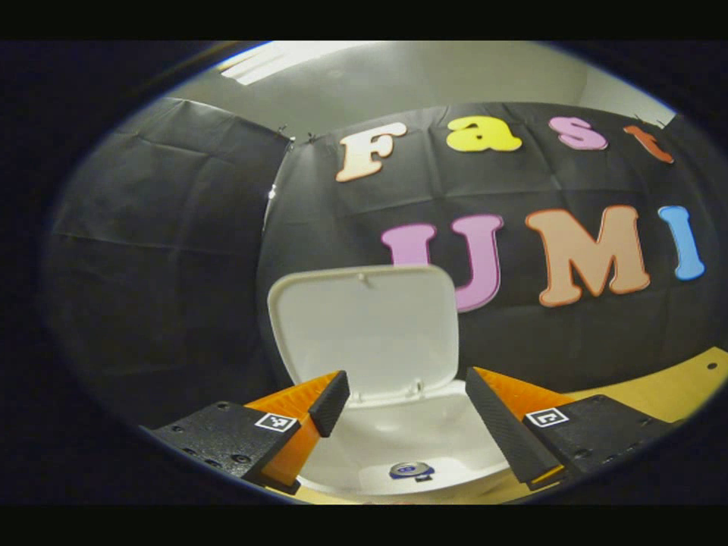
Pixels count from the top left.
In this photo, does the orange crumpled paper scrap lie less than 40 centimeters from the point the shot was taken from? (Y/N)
not visible
Find out if the lid is farther than 9 centimeters from the camera
(Y/N)
Y
